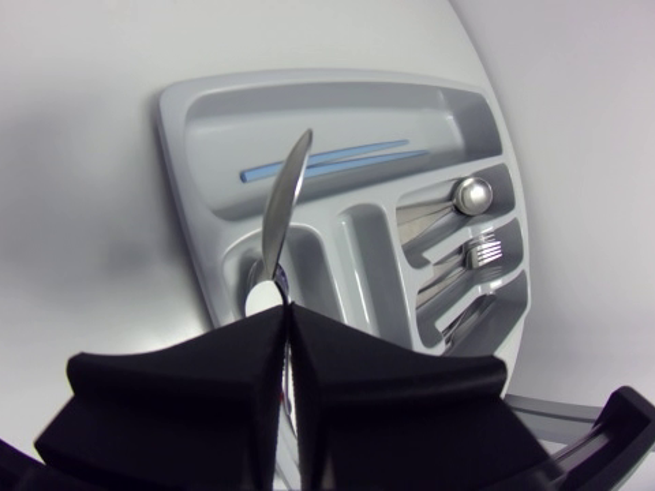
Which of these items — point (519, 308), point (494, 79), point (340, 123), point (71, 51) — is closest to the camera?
point (71, 51)

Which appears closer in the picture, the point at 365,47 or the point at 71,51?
the point at 71,51

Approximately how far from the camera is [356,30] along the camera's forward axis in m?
0.267

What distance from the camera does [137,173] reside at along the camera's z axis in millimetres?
149

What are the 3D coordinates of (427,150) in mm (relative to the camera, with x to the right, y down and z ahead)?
(109, -99, 309)

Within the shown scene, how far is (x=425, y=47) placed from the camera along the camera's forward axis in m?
0.346

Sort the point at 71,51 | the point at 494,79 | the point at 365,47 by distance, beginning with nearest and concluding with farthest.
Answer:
the point at 71,51, the point at 365,47, the point at 494,79

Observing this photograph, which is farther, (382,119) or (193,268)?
(382,119)

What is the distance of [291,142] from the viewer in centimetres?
21.0

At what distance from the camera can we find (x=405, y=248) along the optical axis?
0.265 metres

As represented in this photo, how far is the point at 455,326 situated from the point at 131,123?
34.2cm

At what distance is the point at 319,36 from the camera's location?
0.236m

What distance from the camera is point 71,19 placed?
112 millimetres

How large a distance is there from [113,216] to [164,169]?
41mm

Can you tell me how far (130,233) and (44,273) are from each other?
58 mm

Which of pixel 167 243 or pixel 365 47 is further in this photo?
pixel 365 47

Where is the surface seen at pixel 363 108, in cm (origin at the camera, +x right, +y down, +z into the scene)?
(3.4, -11.9, 25.1)

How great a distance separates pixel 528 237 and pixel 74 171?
0.715 metres

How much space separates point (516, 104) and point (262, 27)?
0.513 meters

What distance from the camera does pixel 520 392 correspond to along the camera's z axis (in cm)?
65.4

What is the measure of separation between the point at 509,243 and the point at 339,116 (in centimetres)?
26.3

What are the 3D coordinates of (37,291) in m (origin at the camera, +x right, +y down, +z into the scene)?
(-0.154, 0.028, 0.111)

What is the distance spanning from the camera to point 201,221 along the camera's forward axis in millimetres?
142
